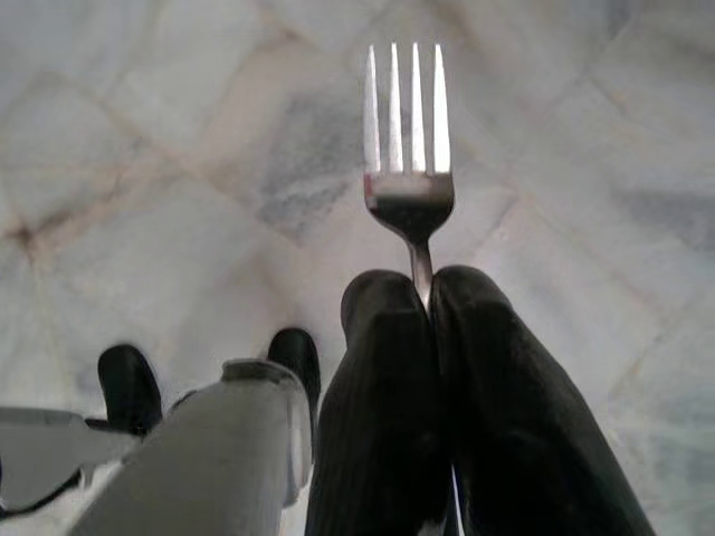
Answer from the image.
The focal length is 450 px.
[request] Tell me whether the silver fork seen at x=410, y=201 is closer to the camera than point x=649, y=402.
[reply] Yep
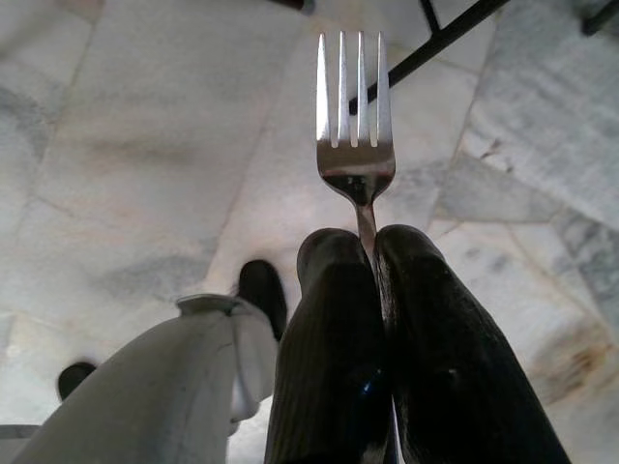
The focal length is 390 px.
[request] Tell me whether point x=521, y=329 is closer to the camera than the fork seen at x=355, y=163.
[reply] Nope
